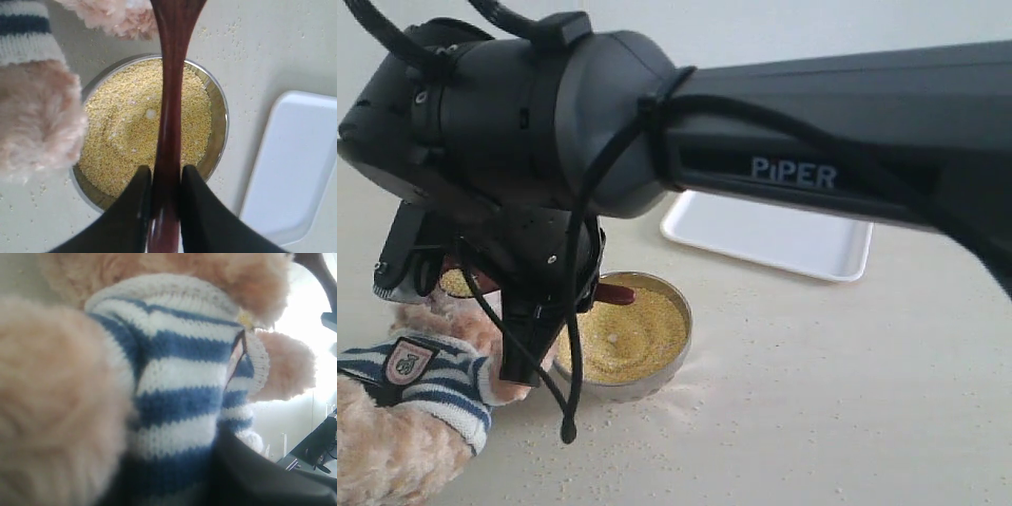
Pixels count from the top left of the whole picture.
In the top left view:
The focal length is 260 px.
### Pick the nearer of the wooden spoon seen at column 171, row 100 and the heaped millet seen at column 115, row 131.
The wooden spoon

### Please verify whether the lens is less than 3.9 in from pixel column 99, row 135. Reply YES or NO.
NO

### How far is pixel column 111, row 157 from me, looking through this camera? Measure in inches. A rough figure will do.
8 in

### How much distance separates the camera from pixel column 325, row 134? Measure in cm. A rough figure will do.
41 cm

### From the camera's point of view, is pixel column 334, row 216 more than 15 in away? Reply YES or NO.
YES

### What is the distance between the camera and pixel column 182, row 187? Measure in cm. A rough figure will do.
10 cm

